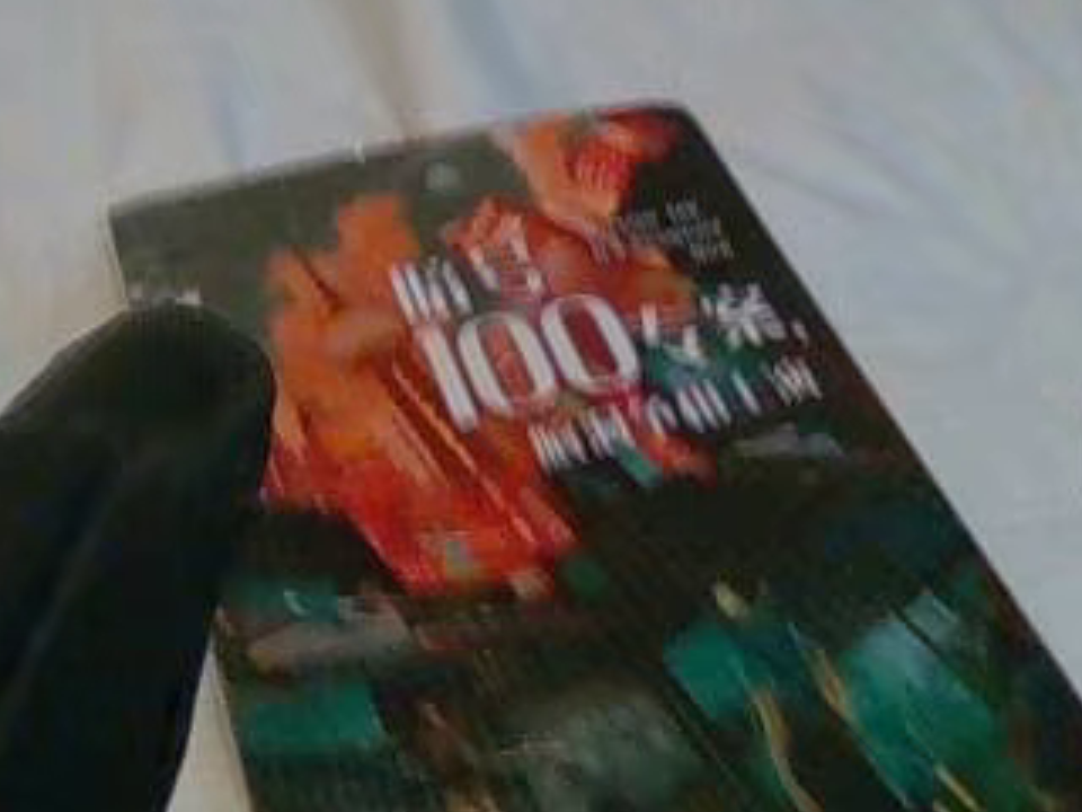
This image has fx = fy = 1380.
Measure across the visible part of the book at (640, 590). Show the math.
True size: about 13.6 cm
Opposite edges: (227, 691), (953, 514)
Size in the image = sqrt((953 - 227)^2 + (691 - 514)^2) = 747 px
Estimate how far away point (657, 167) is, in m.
0.320
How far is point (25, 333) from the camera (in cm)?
27.7
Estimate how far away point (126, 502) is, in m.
0.074
